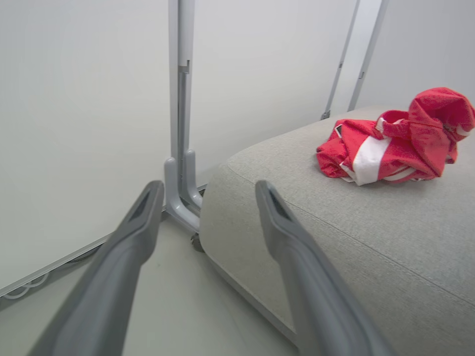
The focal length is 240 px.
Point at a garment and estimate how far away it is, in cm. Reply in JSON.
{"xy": [397, 149], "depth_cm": 35.9}
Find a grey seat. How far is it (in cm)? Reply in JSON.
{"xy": [426, 241], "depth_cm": 29.9}
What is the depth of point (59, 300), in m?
0.560
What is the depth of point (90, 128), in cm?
50.8
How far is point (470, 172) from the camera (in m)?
0.452
